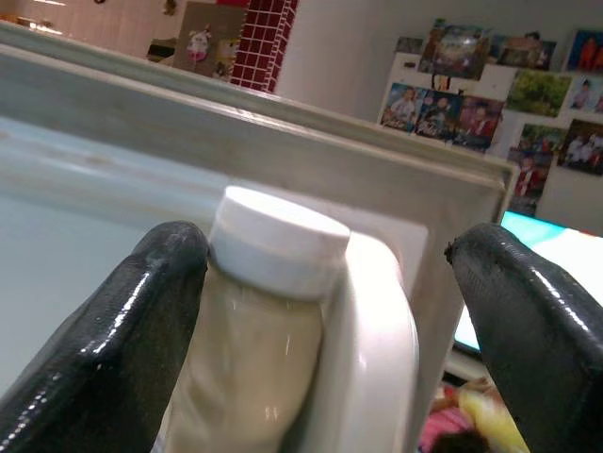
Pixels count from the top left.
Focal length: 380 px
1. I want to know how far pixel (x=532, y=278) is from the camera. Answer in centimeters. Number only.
6.9
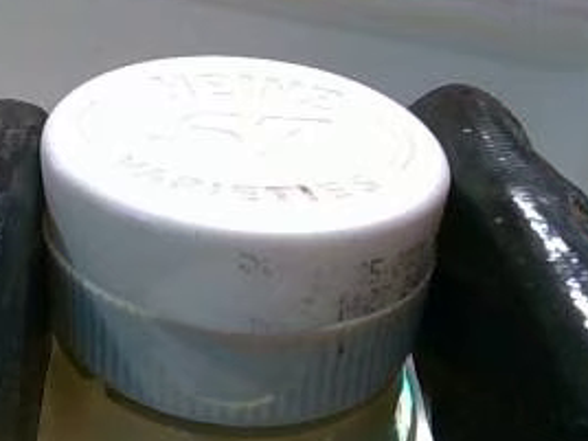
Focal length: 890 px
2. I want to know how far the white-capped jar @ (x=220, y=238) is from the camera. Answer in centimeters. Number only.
6.8
